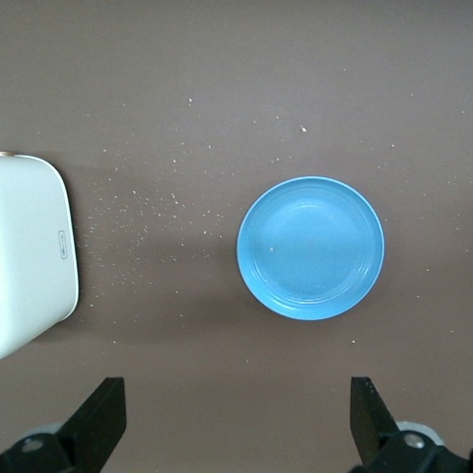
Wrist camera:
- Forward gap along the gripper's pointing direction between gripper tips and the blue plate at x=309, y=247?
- around 370 mm
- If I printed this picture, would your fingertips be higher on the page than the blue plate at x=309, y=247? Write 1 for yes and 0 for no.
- 0
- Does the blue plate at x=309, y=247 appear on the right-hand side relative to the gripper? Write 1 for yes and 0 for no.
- 1
